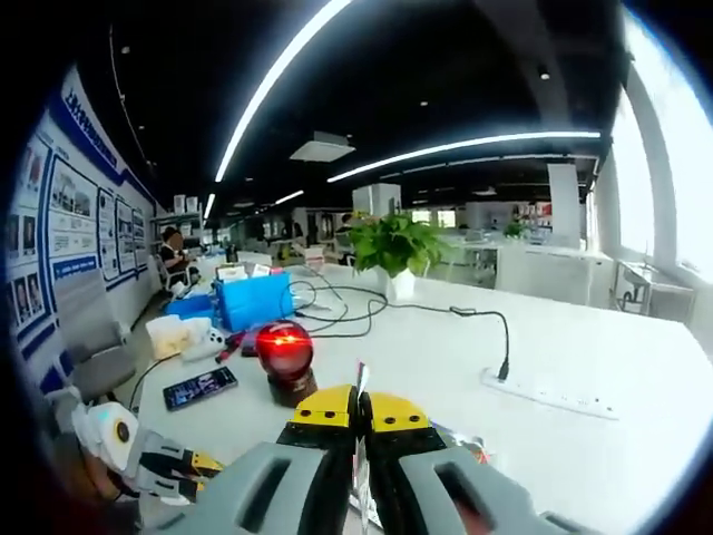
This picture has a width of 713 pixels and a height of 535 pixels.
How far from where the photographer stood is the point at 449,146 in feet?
11.57

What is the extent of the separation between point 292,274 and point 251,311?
0.83 meters

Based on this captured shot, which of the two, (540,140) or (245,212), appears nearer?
(540,140)

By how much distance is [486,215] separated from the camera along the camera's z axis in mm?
4748

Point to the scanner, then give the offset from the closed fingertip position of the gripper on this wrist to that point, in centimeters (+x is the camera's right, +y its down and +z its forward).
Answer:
(285,351), offset (-13.3, 5.6, 18.8)

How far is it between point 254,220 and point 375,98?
14.765 feet

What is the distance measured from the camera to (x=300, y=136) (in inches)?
132.60

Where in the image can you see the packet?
(360, 390)

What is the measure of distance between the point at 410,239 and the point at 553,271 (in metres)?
0.63

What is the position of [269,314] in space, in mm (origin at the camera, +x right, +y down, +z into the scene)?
(-301, 119, 657)

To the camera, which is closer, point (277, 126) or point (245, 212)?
point (277, 126)

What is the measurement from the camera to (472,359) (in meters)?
0.43

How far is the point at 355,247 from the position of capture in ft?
2.58

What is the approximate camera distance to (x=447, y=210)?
520.3cm

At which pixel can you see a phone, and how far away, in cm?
(201, 389), 31.7 cm

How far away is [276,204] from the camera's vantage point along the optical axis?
5.56 metres

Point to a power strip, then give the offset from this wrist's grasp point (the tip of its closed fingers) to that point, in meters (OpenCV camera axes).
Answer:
(545, 392), offset (0.286, 0.144, 0.152)

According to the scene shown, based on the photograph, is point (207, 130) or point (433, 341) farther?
point (207, 130)

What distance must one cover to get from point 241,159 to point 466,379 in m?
5.19

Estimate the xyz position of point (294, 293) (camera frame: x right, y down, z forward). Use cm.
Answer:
(-31.9, 7.9, 97.1)

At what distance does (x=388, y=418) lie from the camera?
8.0cm
